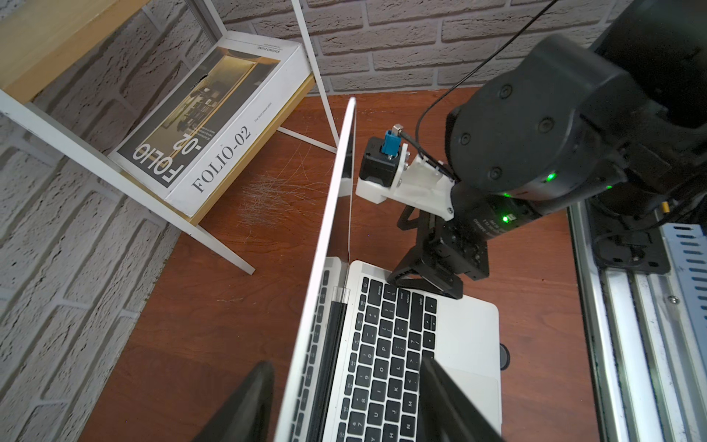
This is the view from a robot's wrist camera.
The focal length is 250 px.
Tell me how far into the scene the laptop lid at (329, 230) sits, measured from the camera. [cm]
Around 8.0 centimetres
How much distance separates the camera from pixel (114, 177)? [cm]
Around 23.1 centimetres
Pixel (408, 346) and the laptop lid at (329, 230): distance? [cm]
Around 23.9 centimetres
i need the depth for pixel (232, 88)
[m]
Around 0.349 metres
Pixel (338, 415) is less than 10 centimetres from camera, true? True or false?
False
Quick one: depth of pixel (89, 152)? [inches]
Around 8.4 inches
